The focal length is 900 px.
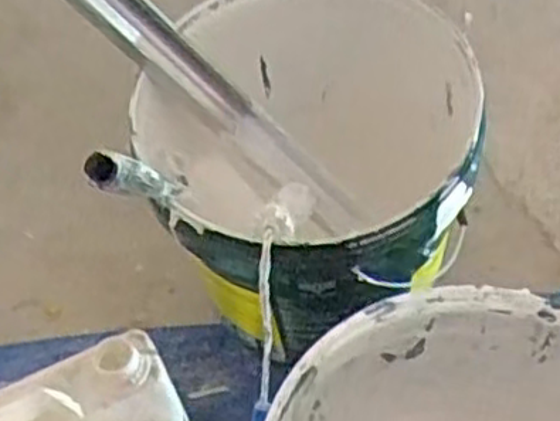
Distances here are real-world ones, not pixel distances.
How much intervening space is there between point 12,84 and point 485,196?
2.085 feet

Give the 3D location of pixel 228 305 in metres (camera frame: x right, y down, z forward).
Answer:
(-0.048, 0.090, 0.851)

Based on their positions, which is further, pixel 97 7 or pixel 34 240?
pixel 34 240

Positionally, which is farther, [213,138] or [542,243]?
[542,243]

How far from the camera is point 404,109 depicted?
3.102 feet

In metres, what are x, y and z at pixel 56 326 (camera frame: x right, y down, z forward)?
(-0.252, 0.131, 1.012)

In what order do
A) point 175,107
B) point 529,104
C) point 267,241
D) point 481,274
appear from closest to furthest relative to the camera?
point 267,241
point 175,107
point 481,274
point 529,104

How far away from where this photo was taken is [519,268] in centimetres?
102.0

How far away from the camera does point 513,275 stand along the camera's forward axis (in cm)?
102.0

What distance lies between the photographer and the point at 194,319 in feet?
3.355

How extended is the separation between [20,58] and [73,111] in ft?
0.374

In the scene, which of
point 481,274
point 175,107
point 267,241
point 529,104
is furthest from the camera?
point 529,104

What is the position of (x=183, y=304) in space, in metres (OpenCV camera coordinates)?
(-0.110, 0.107, 1.026)

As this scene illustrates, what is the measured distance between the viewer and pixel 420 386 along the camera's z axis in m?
0.777

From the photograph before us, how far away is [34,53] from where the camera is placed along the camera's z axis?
1.234m

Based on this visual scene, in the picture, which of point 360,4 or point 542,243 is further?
point 542,243

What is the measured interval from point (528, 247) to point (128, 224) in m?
0.466

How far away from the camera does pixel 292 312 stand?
795 millimetres

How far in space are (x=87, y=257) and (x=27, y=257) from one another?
0.230 feet

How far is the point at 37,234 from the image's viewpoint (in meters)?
1.067

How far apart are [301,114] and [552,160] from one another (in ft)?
1.071

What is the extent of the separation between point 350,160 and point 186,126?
27.1 centimetres

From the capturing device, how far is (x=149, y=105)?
0.806m
